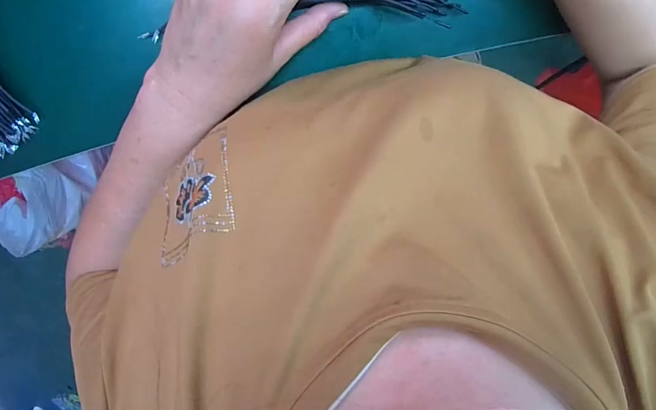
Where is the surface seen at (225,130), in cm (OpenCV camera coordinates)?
(-6.5, -4.5, 25.1)

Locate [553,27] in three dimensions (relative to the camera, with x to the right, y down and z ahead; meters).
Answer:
(0.206, -0.156, 0.309)

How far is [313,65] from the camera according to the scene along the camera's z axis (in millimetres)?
291

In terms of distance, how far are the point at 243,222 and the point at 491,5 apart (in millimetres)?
263

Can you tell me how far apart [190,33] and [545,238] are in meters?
0.234

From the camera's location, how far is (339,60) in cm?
30.0

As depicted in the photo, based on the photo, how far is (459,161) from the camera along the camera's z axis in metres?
0.197

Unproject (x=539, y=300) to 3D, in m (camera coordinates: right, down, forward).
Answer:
(0.086, 0.043, 0.153)

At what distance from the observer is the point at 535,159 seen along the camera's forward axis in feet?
0.648

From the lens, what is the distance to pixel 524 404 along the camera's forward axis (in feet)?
0.451

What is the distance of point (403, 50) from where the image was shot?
304mm

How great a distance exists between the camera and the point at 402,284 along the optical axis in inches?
6.93

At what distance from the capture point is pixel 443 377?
0.151 metres

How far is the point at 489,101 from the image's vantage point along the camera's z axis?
0.692 ft

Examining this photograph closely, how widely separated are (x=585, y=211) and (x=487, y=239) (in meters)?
0.054
